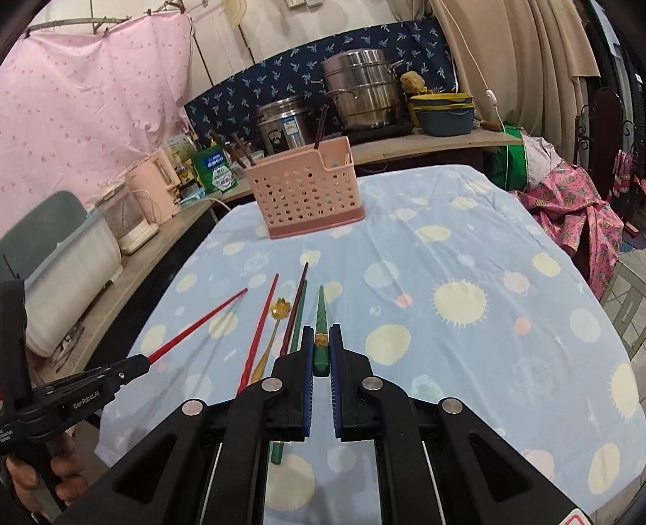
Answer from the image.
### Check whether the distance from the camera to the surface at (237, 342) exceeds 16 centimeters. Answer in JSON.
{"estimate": true}

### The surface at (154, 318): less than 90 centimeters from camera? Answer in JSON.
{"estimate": true}

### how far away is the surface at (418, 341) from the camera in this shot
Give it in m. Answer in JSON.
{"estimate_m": 0.230}

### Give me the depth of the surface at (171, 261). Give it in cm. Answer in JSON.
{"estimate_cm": 73.3}

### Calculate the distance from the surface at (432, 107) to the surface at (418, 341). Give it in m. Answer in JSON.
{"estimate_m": 0.776}

